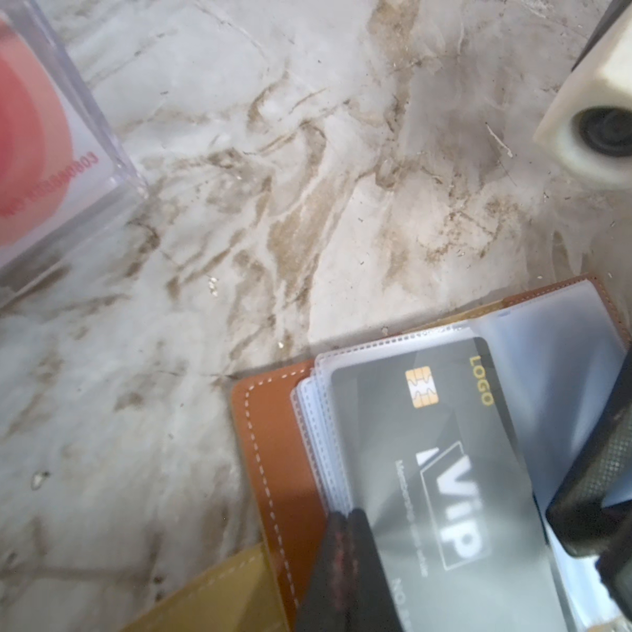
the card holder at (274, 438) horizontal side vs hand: left
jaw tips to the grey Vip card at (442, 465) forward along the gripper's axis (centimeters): 1.5
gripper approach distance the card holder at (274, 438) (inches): 0.6
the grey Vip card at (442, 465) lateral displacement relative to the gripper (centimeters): 2.9 to the right
